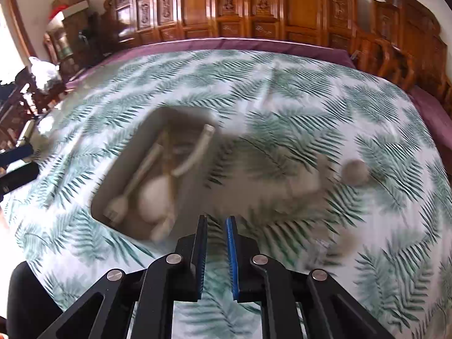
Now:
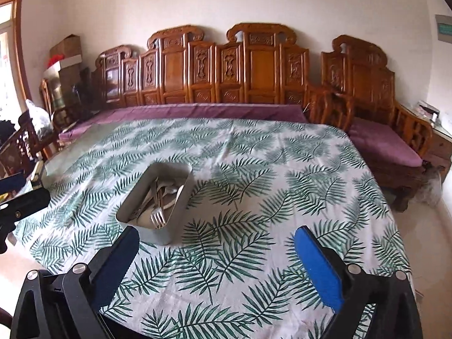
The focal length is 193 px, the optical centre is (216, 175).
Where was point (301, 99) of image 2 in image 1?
[347, 45]
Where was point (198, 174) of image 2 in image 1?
[227, 124]
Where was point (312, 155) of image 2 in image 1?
[381, 116]
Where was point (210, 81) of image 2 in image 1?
[239, 13]
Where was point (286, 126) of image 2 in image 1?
[341, 70]
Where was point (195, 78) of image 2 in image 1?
[221, 9]
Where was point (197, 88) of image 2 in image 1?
[224, 21]
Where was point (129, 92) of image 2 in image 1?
[144, 29]
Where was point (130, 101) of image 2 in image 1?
[145, 39]
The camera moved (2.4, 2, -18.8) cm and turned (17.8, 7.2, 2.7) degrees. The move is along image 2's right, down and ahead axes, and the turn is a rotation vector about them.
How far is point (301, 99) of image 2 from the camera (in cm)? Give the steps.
Match in image 1: (347, 45)
Lens distortion: too large to triangulate
Depth ≈ 124.3 cm
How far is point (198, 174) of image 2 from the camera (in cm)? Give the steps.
Match in image 1: (227, 124)
Lens distortion: small
Without the rotation = (227, 124) rotated by (-17.8, -7.2, -2.7) degrees = (202, 185)
Parallax in y = 185 - 174 = 11 px
Pixels from centre = 185 - 175 = 10 px
Depth = (focal length × move down - pixels from centre × move ahead) / parallax = (193 × 2 - 10 × (-18.8)) / 11 = (386 - (-188)) / 11 = 574 / 11 = 52.2 cm
